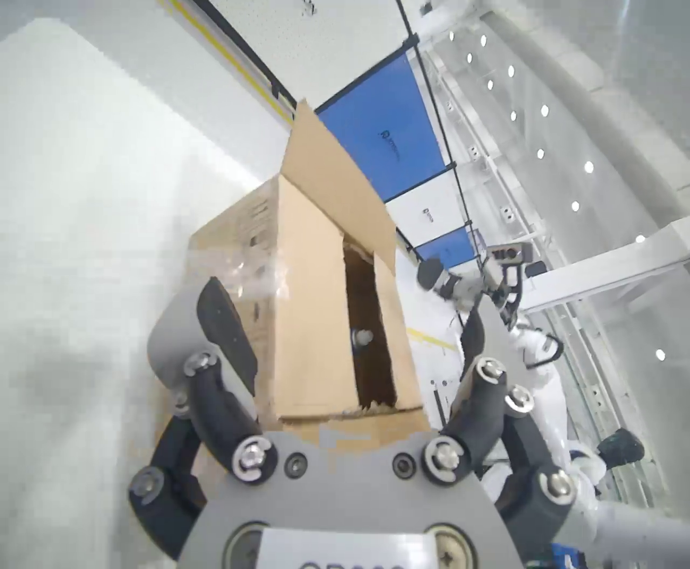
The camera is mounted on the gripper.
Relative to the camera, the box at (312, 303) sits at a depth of 0.8 ft.
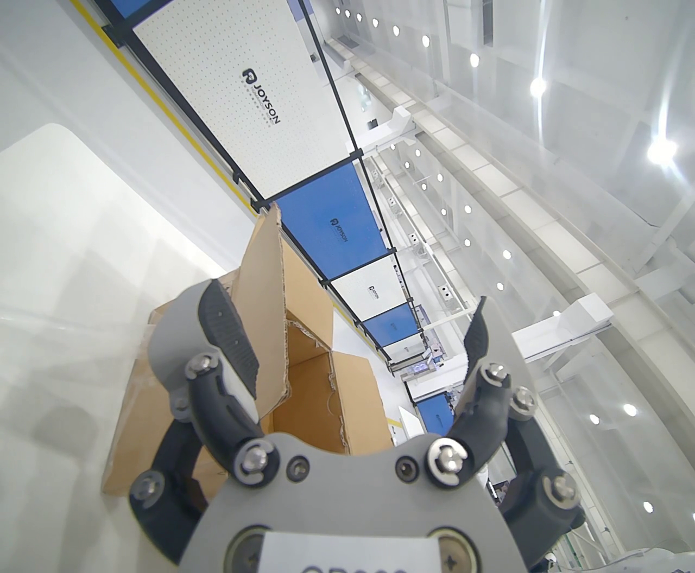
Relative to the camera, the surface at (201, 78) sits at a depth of 5.5 ft.
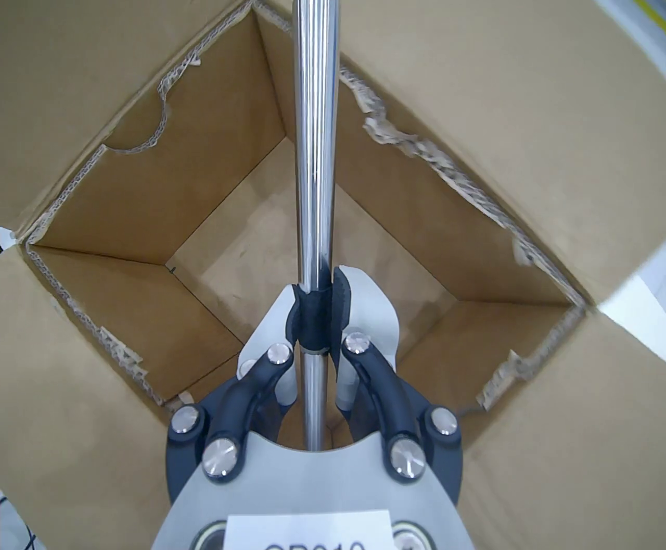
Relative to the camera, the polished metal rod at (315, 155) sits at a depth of 0.3 ft.
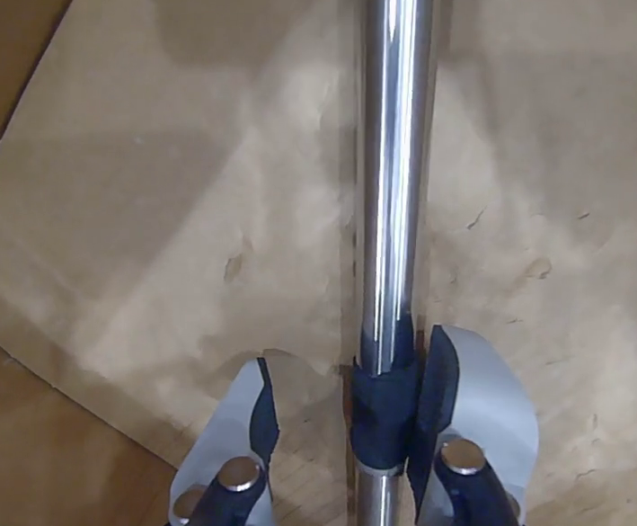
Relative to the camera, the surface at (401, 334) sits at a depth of 0.4 ft.
